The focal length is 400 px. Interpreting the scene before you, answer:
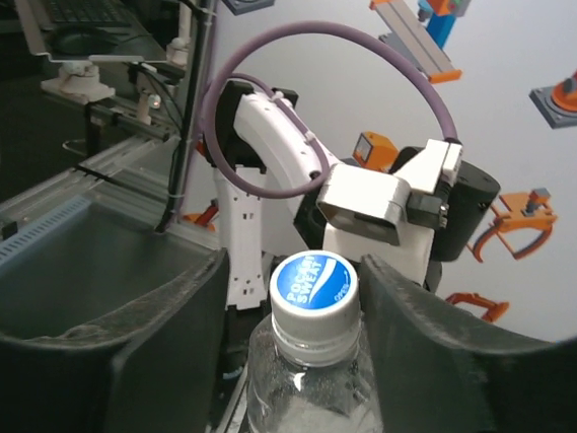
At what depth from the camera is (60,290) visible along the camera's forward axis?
68.8cm

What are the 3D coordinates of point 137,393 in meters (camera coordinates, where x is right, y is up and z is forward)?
(-0.026, -0.030, 0.069)

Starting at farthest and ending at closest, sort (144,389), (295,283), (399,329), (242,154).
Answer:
(242,154) → (295,283) → (399,329) → (144,389)

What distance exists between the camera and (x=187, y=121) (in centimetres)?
76.5

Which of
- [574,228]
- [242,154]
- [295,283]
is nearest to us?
[295,283]

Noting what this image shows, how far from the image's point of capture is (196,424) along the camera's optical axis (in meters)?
0.107

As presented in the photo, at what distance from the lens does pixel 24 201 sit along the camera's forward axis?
2.730 feet

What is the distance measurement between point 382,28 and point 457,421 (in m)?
0.684

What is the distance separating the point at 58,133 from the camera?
84.30 inches

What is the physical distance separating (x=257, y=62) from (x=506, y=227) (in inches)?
22.26

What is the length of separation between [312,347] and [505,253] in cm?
77.2

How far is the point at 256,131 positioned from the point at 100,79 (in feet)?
3.629

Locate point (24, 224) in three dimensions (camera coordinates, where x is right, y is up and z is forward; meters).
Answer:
(-0.513, -0.015, 0.782)

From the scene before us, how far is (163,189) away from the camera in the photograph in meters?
1.008

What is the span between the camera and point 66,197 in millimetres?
884

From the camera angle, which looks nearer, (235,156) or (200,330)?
(200,330)

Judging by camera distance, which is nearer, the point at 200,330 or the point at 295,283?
the point at 200,330

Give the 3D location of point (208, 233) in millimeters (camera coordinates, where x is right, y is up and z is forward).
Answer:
(-182, -39, 916)

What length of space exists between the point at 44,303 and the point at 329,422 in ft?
2.194

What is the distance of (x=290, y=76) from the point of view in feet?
2.389

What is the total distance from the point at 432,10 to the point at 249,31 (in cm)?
30.7

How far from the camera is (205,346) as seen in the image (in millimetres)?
116

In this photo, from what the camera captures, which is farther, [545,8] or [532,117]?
[532,117]
